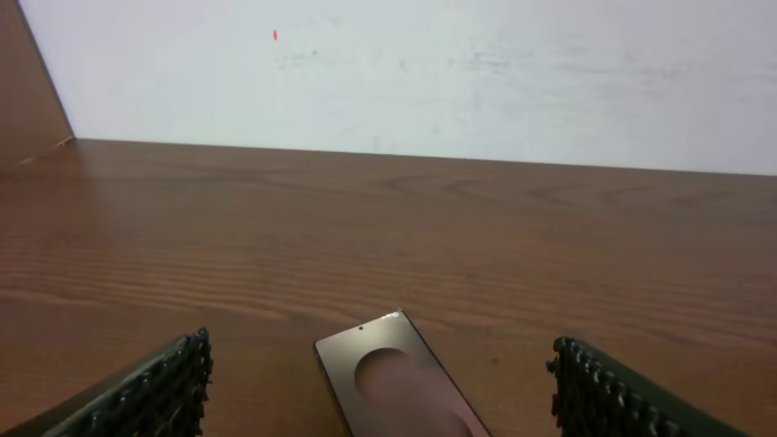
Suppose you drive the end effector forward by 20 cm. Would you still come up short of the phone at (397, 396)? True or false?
False.
